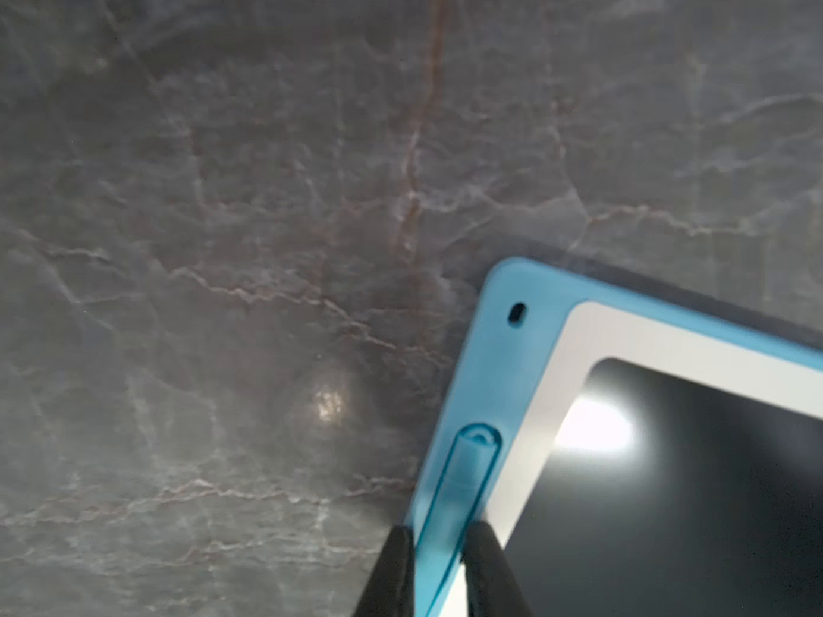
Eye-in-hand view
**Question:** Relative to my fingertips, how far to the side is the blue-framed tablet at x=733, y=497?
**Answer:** Right 6.7 centimeters

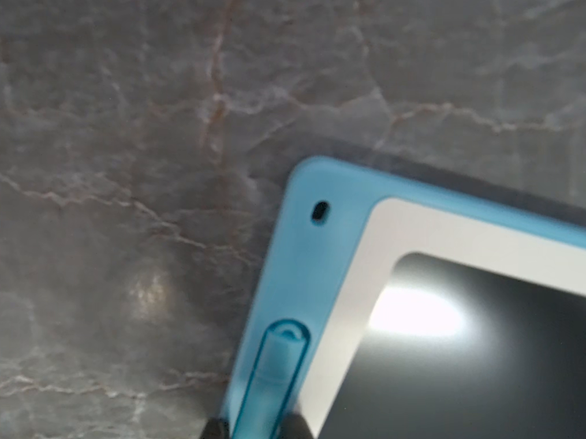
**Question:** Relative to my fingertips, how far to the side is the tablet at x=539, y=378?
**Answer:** Right 6.5 centimeters

